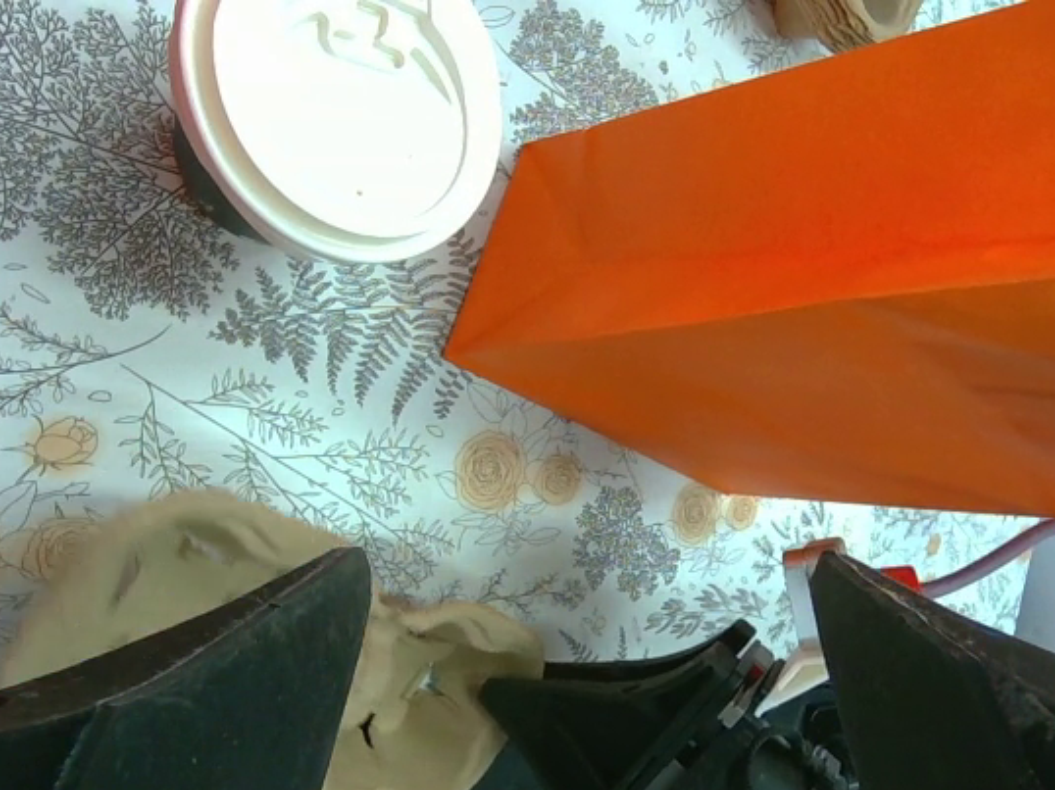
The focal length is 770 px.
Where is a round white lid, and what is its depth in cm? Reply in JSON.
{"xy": [340, 114], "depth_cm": 20.2}
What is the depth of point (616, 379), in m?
0.32
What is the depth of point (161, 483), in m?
0.29
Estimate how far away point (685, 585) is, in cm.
47.3
